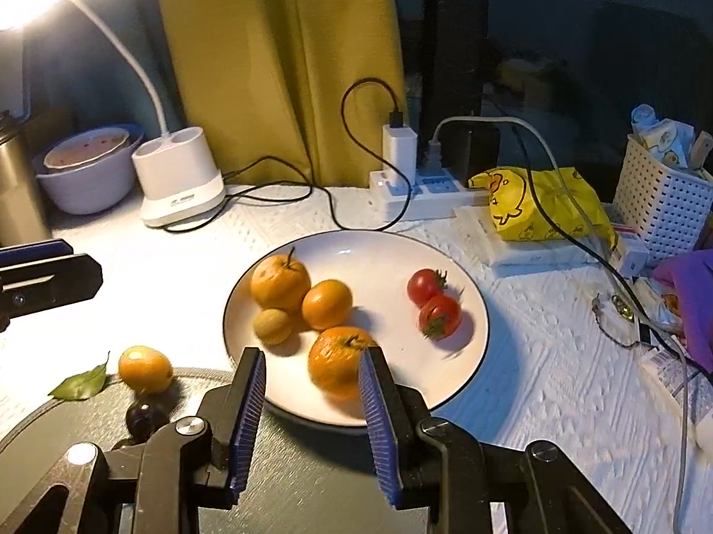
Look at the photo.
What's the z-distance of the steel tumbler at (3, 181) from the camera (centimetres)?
It's roughly 27.4 centimetres from the lens.
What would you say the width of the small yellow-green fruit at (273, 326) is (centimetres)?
I'd say 2.7 centimetres.
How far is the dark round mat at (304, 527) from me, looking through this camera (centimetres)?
It's roughly 15.2 centimetres from the lens.
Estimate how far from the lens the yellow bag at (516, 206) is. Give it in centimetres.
Roughly 28.7 centimetres.
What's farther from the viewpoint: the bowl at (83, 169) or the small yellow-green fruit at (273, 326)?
The bowl is the farther one.
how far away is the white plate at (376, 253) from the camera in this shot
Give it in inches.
I'd estimate 11.8 inches.
